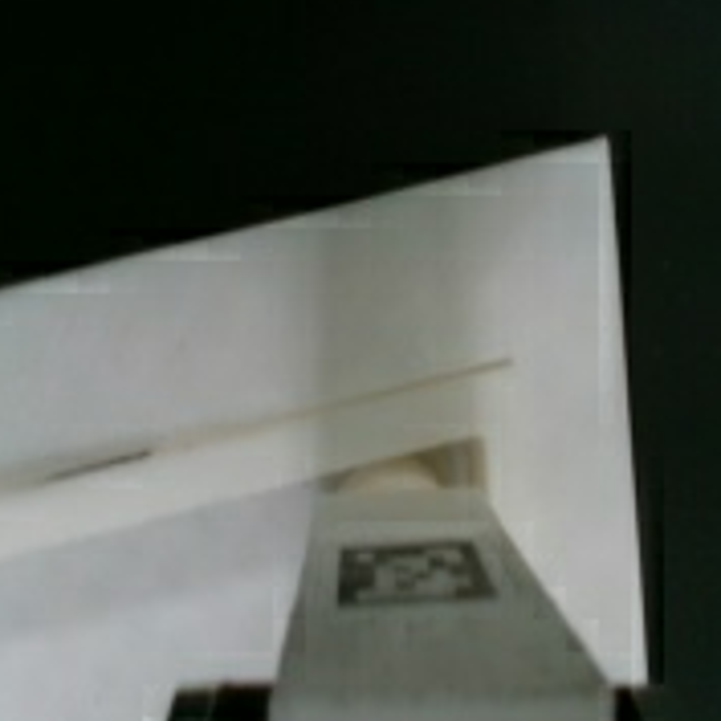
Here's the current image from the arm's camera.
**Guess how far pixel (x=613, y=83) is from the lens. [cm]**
14.1cm

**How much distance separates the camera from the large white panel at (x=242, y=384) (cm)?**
11.9cm

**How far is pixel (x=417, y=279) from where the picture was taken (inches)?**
4.6in

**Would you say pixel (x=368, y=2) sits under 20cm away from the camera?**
yes

